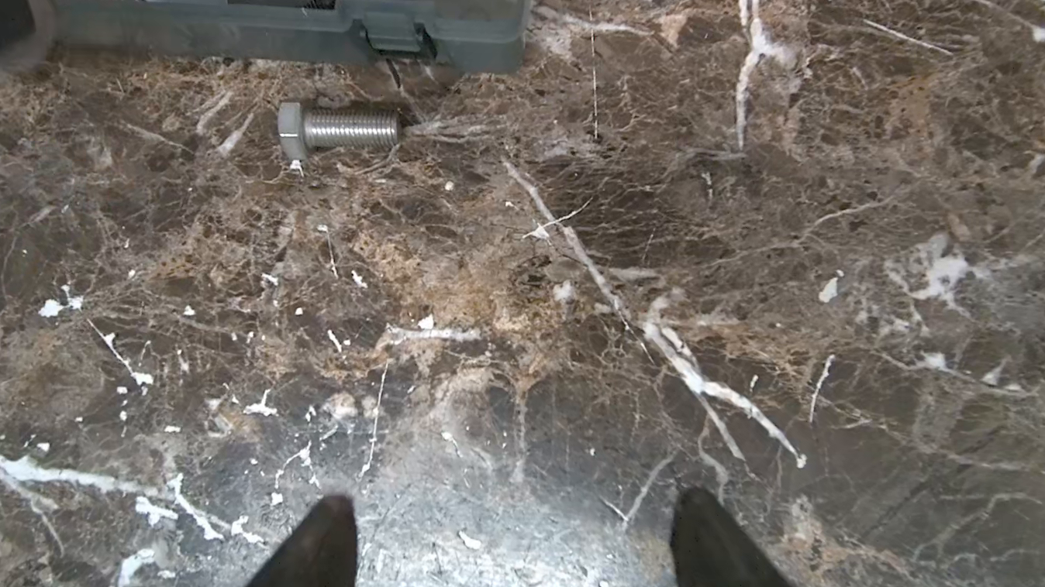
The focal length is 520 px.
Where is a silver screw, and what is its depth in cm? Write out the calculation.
Pixel: (312, 128)
Endpoints: (278, 131), (400, 131)
Span in the image = 400 - 278 = 122 px
True span ≈ 5.1 cm
Distance from the camera = focal length × true span / span in the image = 520 × 5.1 / 122 = 21.7 cm
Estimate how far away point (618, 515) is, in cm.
21.7
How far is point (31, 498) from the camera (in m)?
0.232
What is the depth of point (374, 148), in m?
0.244
